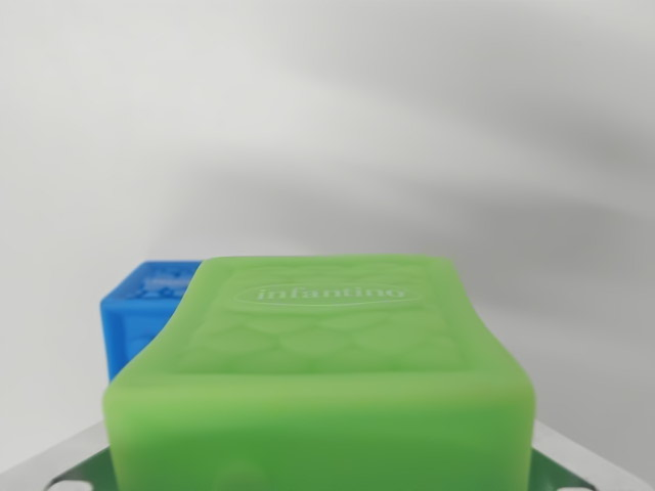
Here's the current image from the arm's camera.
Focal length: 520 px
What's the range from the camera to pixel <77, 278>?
around 26.4 cm
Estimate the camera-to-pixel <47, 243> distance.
around 25.9 cm
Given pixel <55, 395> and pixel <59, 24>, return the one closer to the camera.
pixel <59, 24>
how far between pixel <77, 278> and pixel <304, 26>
around 16.6 cm
